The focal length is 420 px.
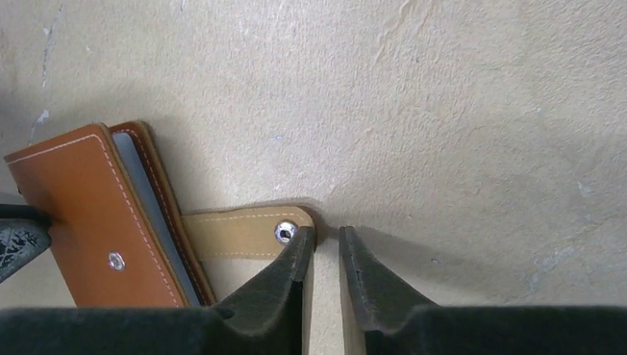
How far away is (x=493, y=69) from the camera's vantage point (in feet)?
0.397

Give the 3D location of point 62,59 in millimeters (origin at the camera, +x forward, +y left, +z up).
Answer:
(170, 99, 47)

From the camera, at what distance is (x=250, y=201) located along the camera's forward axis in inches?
6.44

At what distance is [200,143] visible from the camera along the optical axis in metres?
0.162

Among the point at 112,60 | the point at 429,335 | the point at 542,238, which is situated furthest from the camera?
the point at 112,60

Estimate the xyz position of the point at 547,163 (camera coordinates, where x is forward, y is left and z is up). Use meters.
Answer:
(0.124, -0.072, 0.004)

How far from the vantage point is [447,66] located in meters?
0.125

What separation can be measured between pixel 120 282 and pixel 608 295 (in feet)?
0.583

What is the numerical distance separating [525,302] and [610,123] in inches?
2.56

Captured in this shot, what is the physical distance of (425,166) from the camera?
137 mm

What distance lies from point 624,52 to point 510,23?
0.101 ft

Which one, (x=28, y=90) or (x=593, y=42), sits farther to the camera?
(x=28, y=90)

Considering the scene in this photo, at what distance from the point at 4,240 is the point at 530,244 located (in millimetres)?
187

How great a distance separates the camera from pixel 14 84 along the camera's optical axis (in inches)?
7.16

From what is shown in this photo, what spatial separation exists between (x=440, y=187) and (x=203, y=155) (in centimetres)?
8.9

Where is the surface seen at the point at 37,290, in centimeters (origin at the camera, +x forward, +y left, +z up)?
(22.5, 14.8, -6.0)

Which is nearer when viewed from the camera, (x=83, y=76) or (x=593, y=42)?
(x=593, y=42)

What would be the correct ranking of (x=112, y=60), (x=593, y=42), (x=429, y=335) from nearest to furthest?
(x=429, y=335)
(x=593, y=42)
(x=112, y=60)

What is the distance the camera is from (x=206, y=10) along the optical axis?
144 mm

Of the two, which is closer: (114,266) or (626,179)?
(626,179)

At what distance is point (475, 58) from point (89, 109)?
0.148 metres

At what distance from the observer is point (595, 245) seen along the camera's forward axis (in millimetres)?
127

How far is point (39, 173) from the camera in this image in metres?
0.166
